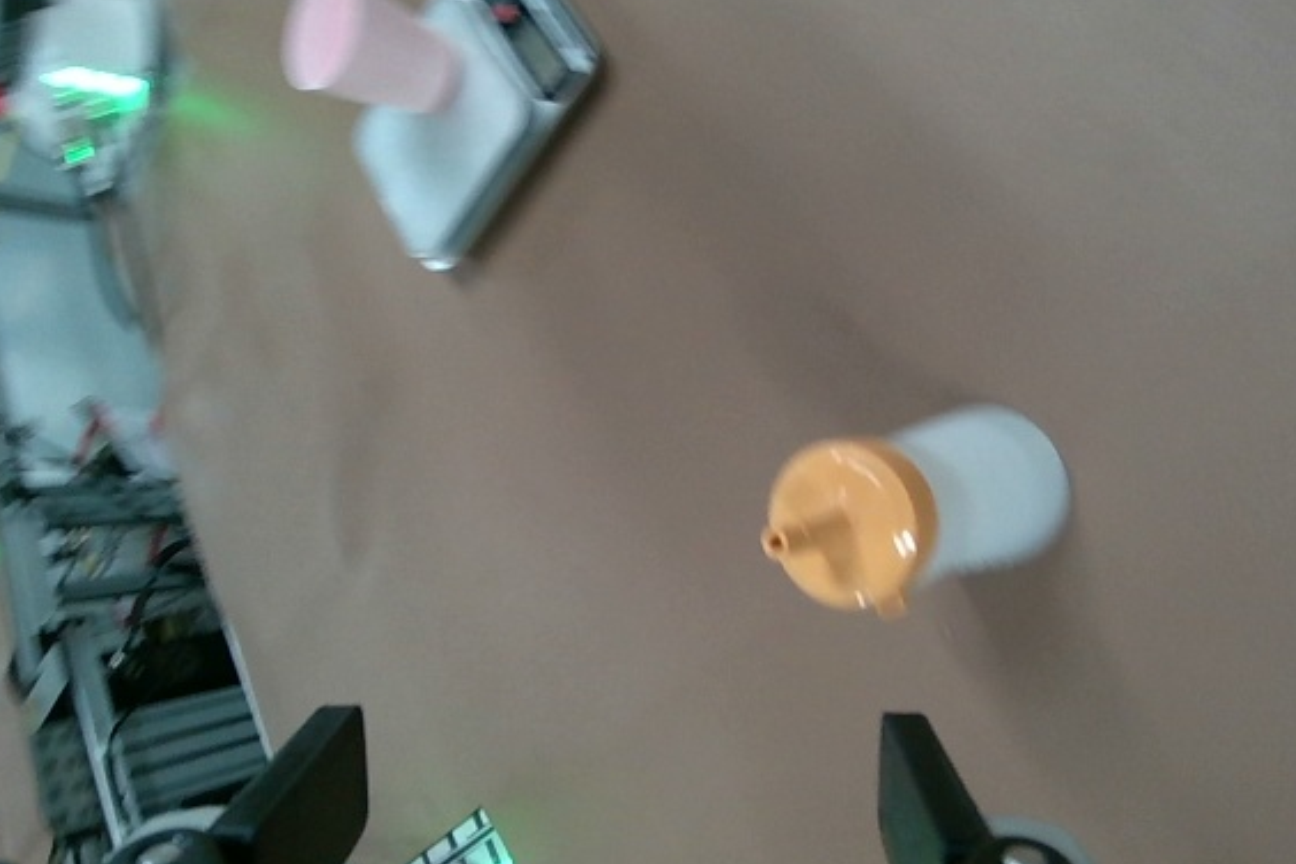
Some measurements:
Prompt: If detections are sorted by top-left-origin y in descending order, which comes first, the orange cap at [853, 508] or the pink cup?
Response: the orange cap

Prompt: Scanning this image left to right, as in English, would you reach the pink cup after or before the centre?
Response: before

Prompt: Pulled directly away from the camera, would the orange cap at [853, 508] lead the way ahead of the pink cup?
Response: no

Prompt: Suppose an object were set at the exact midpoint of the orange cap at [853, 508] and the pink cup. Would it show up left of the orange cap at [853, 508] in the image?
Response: yes

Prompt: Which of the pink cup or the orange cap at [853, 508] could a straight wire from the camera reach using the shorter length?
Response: the orange cap

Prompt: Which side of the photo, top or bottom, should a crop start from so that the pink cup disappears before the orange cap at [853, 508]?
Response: top

